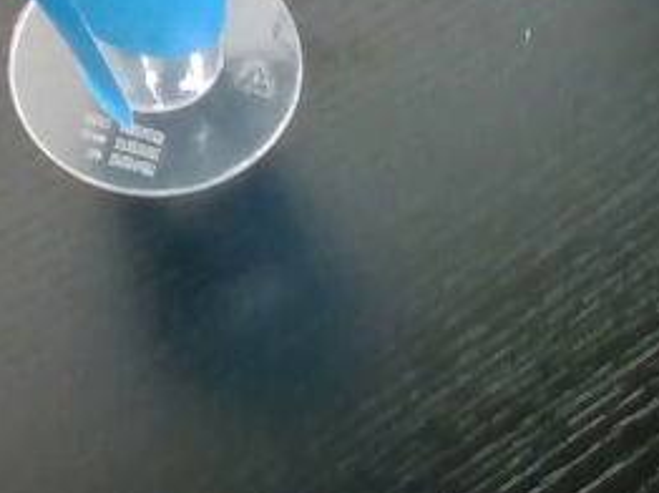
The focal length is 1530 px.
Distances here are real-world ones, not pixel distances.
What is the distance between the spot at pixel (393, 84) and the spot at pixel (132, 174), measured point to point? Answer in a sentence. Answer: A straight line from the spot at pixel (393, 84) to the spot at pixel (132, 174) would be 0.051m long.
Roughly how far is the spot at pixel (101, 368) from the spot at pixel (592, 426) in the actual scene? Answer in a sentence. Answer: The straight-line distance between the spot at pixel (101, 368) and the spot at pixel (592, 426) is 0.084m.
Measure how far the spot at pixel (509, 202) and the spot at pixel (33, 204) are from each other. Answer in a sentence. Answer: As the crow flies, the spot at pixel (509, 202) to the spot at pixel (33, 204) is 0.084m.
